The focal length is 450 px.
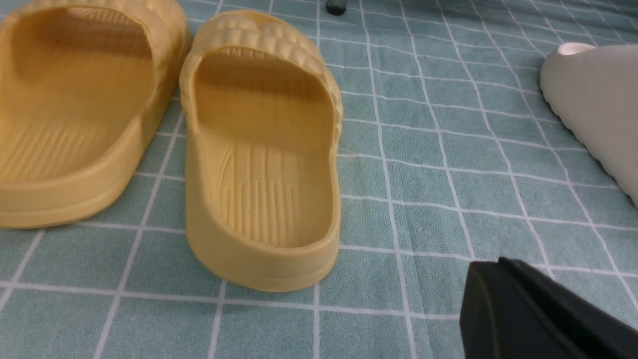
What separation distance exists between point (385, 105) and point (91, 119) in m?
0.213

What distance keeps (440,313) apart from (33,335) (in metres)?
0.192

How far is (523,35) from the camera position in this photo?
0.510 metres

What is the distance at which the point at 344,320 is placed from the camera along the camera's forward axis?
22.5 cm

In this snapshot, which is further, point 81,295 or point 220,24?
point 220,24

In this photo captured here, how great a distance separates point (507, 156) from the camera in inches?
13.47

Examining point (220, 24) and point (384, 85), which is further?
point (384, 85)

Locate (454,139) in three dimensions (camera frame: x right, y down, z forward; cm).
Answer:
(10.2, -3.5, 34.6)

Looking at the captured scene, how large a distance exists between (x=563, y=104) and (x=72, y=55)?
39.0cm

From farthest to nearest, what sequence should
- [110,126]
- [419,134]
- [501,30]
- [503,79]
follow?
[501,30], [503,79], [419,134], [110,126]

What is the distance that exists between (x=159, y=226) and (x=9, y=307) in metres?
0.075

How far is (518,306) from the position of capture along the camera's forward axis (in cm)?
9.5

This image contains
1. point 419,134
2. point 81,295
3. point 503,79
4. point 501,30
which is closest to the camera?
point 81,295

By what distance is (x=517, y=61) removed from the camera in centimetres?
45.5

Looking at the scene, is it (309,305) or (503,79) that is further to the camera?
(503,79)

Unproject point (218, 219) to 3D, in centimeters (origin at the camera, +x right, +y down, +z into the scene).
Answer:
(-4.9, 1.6, 21.4)

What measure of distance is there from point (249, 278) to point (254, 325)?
23mm

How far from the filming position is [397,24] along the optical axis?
0.473m

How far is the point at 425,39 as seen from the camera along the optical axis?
0.456 metres

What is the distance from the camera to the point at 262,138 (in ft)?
0.956

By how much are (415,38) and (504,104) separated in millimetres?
116

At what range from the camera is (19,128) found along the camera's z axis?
0.264 meters

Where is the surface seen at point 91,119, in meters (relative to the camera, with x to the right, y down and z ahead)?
(-0.141, -0.040, 0.278)
